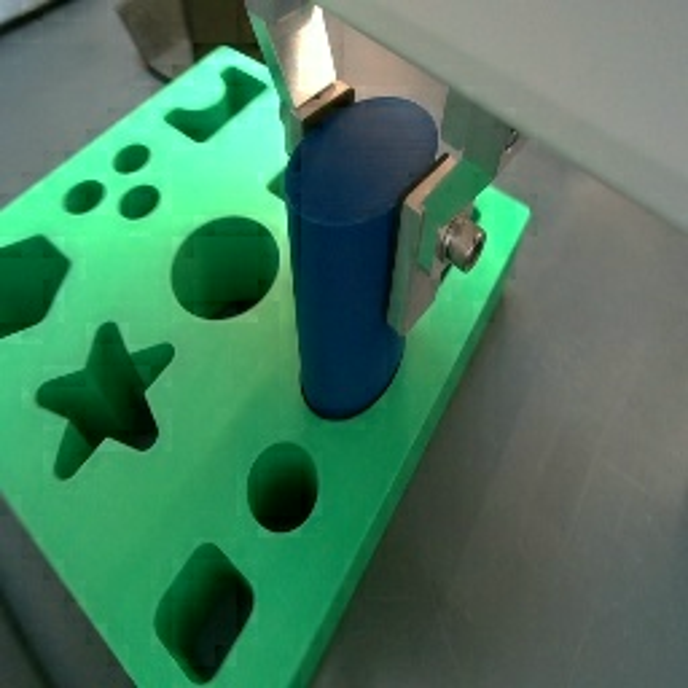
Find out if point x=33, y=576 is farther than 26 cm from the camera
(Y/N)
N
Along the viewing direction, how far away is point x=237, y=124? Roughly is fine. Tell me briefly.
Estimated at 26 cm.
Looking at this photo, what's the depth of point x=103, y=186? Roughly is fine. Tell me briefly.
Close to 23 cm.
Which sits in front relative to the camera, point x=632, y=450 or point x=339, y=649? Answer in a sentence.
Point x=339, y=649 is nearer the lens.
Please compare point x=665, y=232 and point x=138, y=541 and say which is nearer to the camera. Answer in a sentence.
That would be point x=138, y=541.
